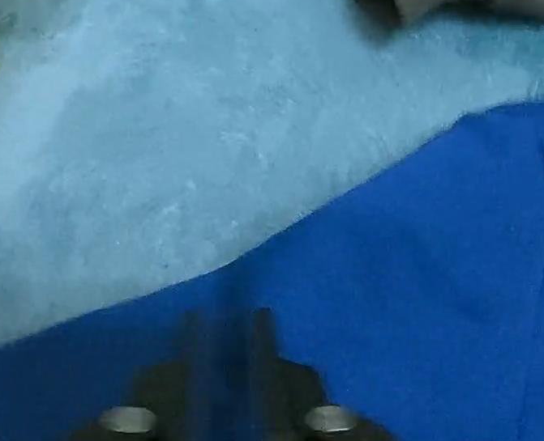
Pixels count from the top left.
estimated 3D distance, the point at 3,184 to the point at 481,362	178 mm.
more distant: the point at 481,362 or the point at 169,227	The point at 169,227.
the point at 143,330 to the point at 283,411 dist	86 mm.
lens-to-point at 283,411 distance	87 mm.
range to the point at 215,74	189 mm.
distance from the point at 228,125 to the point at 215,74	23 mm.
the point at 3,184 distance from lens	172 mm.
